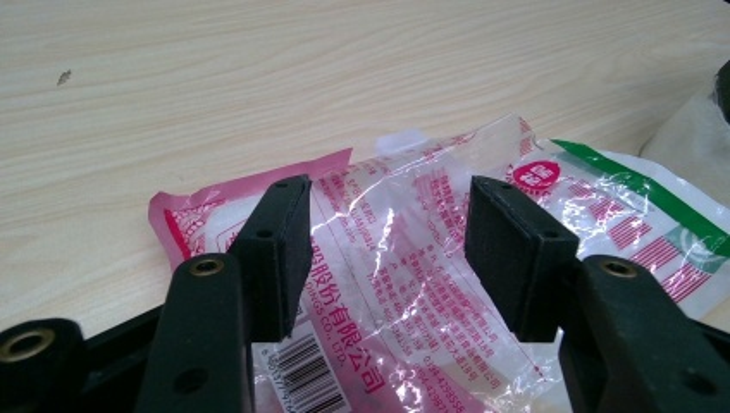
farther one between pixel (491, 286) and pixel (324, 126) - Pixel (324, 126)
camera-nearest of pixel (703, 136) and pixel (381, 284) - Pixel (381, 284)
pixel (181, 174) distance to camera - 20.9cm
